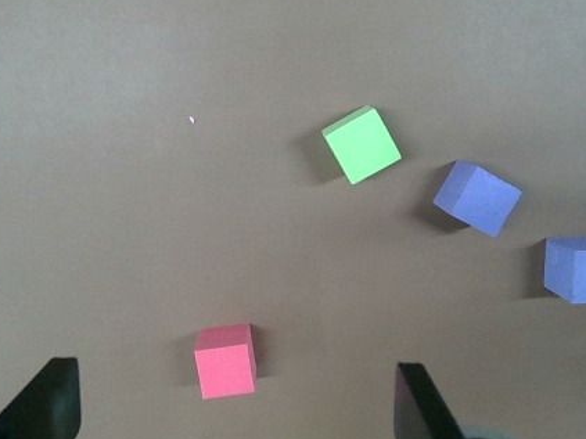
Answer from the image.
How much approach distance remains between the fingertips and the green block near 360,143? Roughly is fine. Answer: roughly 0.41 m
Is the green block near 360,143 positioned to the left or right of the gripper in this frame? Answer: right
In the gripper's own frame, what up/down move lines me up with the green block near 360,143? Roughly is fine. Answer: 0.07 m up
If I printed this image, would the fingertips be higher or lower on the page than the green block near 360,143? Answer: lower
